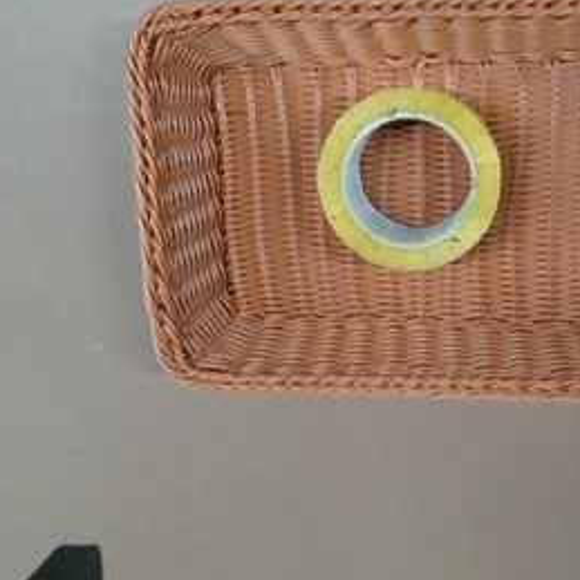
Operator: If a sorter got both items wrong, which would it have put in the 'small' bin: the yellow tape roll at (399, 247) or the brown basket at (574, 303)?
Robot: The brown basket.
Operator: If both were equally far from the lens, would the yellow tape roll at (399, 247) block less of the view behind it than the brown basket at (574, 303)?
Robot: Yes.
